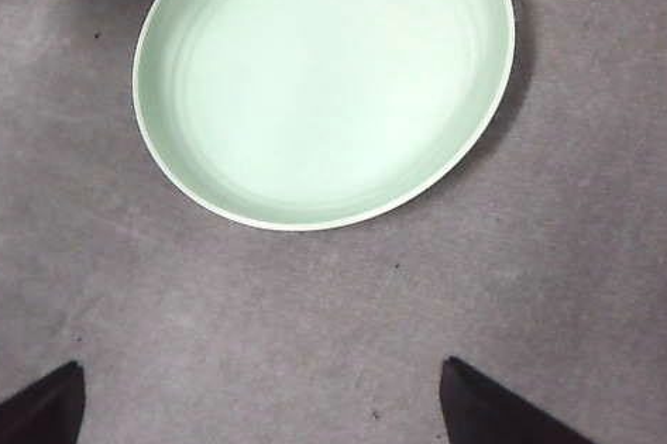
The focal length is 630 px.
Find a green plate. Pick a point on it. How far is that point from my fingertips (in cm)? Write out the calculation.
Where the fingertips would meet: at (267, 380), depth ≈ 12.3 cm
Green plate: at (325, 54), depth ≈ 36.1 cm
Forward = object depth - fingertip depth = 36.1 - 12.3 = 23.8 cm
Right of the fingertips ≈ 3.5 cm
Down from the fingertips ≈ -12.8 cm
Total distance = √(forward² + right² + down²) = √(23.8² + 3.5² + (-12.8)²) = 27.2 cm
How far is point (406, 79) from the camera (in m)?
0.341
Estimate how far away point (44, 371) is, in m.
0.347
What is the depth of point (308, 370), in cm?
31.1
